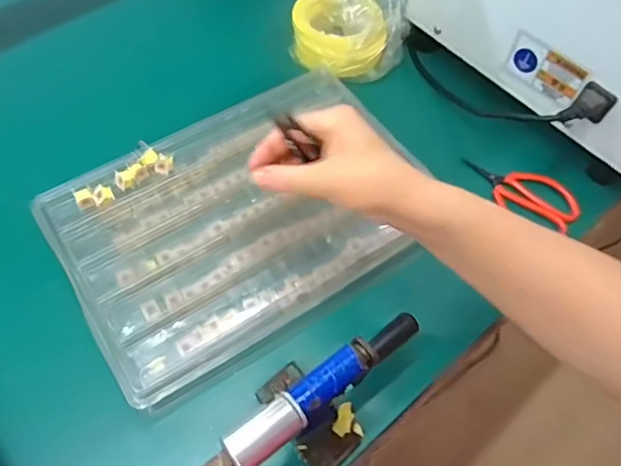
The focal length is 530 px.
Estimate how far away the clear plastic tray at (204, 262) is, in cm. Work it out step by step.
Endpoints: (82, 313), (407, 151)
Physical size ≈ 33.6 cm
Apparent size = √((407 − 82)² + (313 − 151)²) = 363 px
Distance = focal length × physical size ÷ apparent size = 530 × 33.6 ÷ 363 = 49.1 cm
